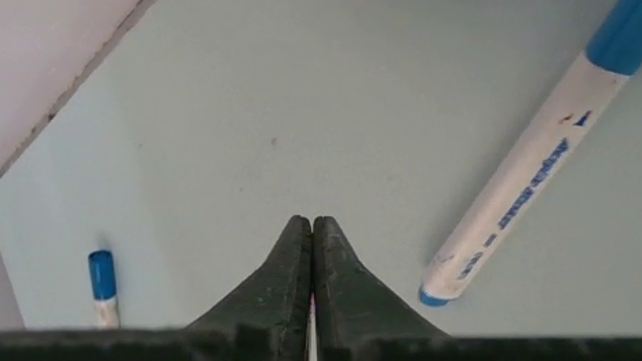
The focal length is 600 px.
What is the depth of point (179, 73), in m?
0.278
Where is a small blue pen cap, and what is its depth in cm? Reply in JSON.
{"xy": [101, 262], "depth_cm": 38.5}
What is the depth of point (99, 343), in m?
0.036
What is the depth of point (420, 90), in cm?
18.0
